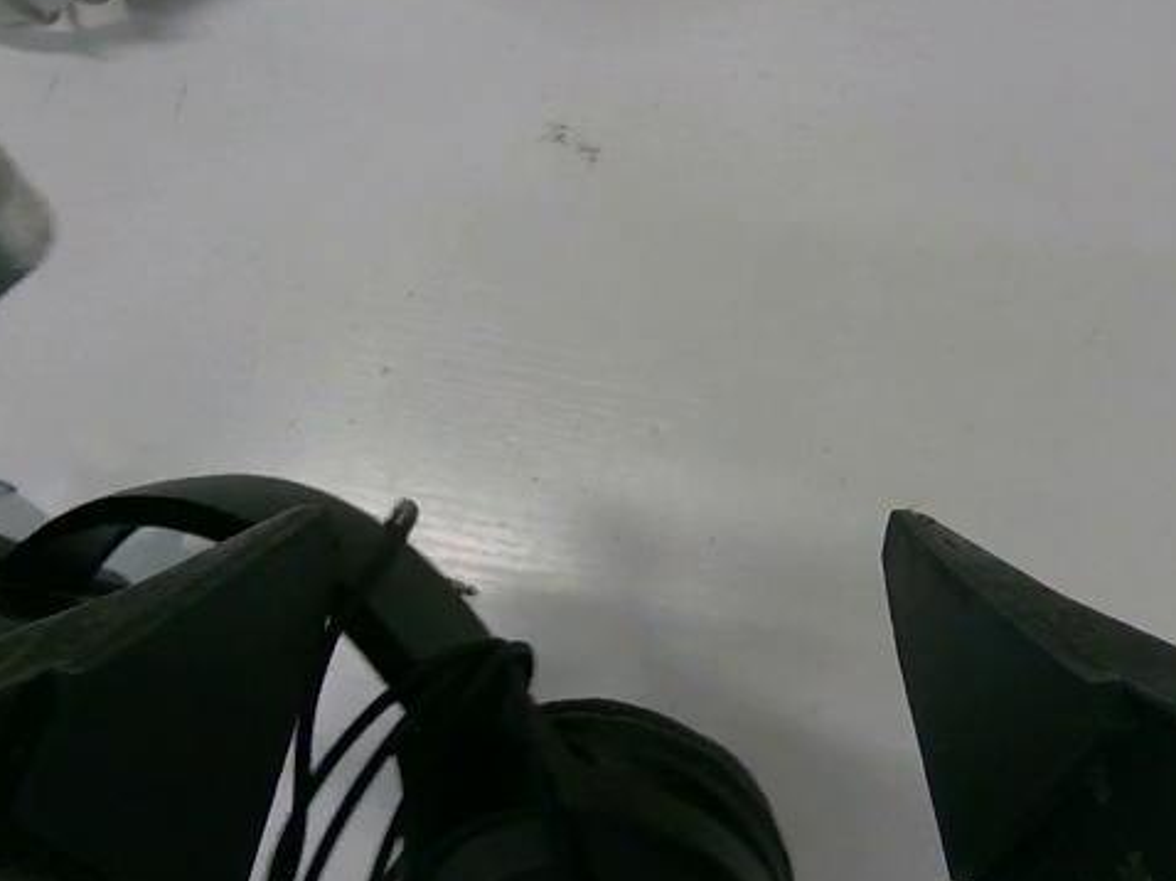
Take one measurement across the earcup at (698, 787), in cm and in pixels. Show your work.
Actual span ≈ 4.5 cm
Edge pixels: (582, 699), (788, 855)
Apparent span = √((788 - 582)² + (855 - 699)²) = 258 px
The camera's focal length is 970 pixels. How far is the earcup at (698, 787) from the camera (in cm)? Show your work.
Distance from the camera = focal length × actual span / apparent span = 970 × 4.5 / 258 = 16.9 cm
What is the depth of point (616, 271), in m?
0.36
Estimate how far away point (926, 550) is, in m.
0.13
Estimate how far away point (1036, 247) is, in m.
0.34
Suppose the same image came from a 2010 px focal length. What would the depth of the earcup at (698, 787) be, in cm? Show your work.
Distance from the camera = focal length × actual span / apparent span = 2010 × 4.5 / 258 = 35.1 cm
